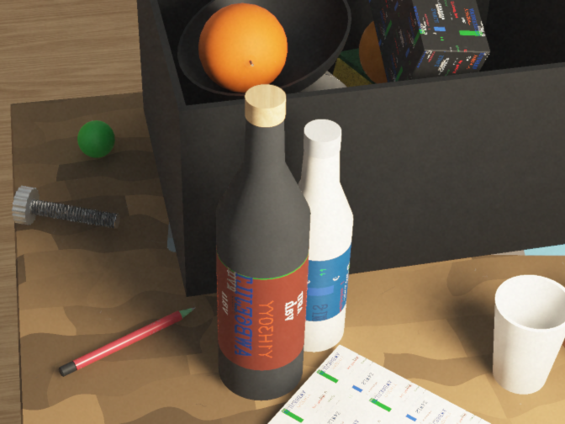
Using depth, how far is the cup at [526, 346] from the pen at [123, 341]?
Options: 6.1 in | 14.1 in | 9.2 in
14.1 in

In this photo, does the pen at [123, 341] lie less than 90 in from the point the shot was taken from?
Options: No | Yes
Yes

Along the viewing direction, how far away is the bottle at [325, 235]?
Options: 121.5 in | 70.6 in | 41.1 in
41.1 in

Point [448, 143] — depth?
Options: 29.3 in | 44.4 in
44.4 in

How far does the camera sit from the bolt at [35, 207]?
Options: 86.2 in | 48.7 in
48.7 in

